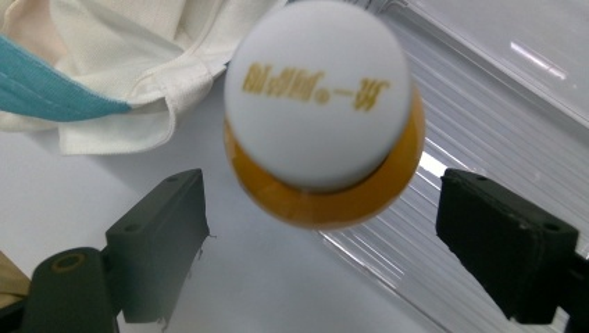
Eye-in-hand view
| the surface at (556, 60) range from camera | 20.1 cm |
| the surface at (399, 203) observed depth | 20.8 cm |
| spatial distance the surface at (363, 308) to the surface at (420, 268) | 4.8 cm |
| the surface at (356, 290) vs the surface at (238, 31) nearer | The surface at (238, 31) |
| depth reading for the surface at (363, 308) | 21.0 cm |
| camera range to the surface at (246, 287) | 22.0 cm |
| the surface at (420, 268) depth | 20.6 cm |
